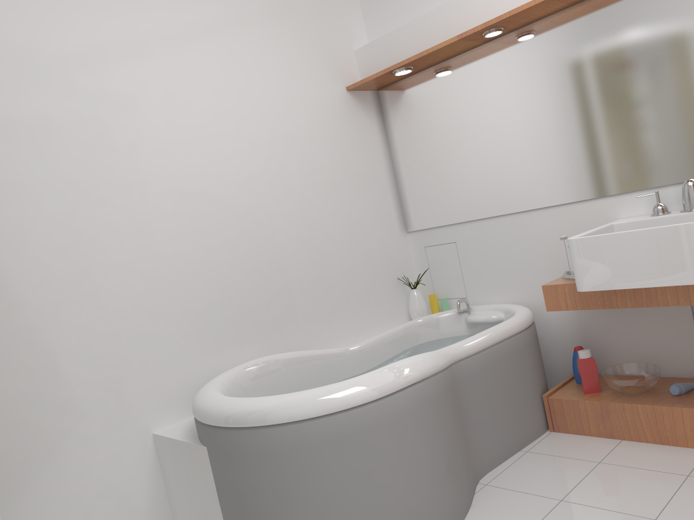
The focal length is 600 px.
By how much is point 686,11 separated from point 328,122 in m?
1.77

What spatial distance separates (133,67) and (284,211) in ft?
3.20

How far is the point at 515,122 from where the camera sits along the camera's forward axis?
306 centimetres

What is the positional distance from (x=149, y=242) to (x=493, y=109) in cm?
185

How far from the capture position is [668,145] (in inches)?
101

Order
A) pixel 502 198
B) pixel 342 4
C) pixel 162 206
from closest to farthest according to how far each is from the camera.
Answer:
pixel 162 206 < pixel 502 198 < pixel 342 4

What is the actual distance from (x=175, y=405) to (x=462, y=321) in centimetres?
161

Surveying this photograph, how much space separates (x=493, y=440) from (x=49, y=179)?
2.12 metres

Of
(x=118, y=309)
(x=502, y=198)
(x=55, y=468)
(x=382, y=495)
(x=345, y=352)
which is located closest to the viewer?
(x=382, y=495)

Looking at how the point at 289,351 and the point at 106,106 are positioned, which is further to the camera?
the point at 289,351

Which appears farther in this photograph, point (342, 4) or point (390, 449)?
point (342, 4)

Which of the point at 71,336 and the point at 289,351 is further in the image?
the point at 289,351

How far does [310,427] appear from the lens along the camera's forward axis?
1949 millimetres

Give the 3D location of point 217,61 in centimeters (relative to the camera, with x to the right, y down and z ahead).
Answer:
(-63, -96, 292)

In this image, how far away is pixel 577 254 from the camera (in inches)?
94.2

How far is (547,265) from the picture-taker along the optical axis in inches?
122

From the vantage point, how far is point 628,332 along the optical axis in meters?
2.86

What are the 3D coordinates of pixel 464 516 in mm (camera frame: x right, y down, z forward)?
(440, 963, 2249)

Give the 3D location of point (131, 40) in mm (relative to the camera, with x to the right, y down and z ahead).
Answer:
(-943, -958, 2627)

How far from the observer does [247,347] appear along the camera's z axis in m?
2.87

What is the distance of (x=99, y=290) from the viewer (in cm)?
243

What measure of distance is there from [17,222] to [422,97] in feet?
7.19

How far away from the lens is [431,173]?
11.5ft
